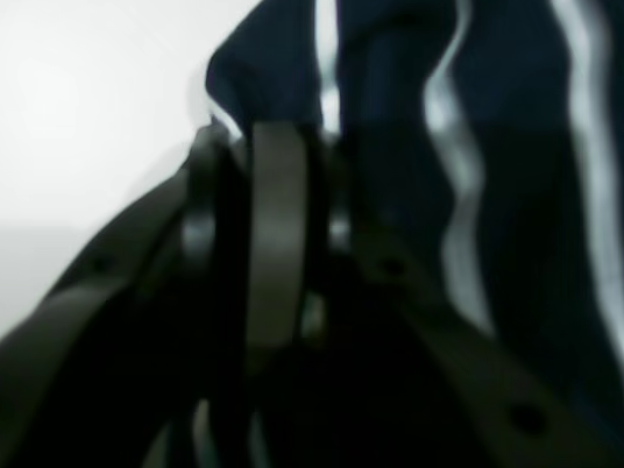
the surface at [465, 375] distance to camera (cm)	7.2
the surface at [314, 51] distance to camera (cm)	12.3
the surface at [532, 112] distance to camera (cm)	13.3
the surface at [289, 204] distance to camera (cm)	9.8
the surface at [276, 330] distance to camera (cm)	10.0
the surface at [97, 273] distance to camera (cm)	8.7
